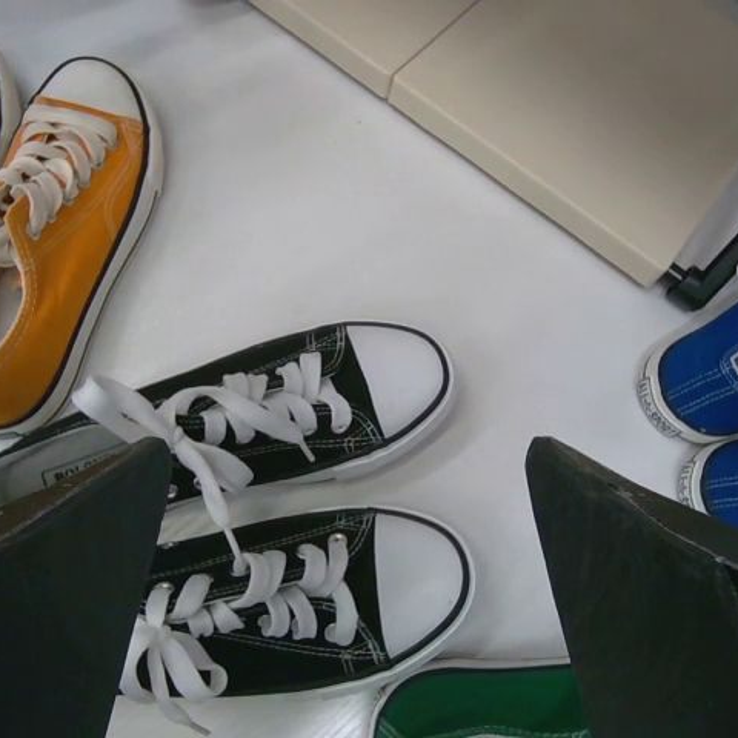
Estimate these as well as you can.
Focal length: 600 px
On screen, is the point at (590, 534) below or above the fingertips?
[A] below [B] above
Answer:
[A] below
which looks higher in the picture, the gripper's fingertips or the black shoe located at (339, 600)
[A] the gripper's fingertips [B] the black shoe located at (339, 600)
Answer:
[A] the gripper's fingertips
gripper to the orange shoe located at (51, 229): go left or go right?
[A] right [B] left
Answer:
[B] left
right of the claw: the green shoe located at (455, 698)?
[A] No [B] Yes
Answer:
[B] Yes
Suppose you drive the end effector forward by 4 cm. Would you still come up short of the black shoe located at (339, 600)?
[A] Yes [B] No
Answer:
[B] No
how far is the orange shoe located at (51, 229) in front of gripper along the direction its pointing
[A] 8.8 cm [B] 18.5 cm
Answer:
[B] 18.5 cm
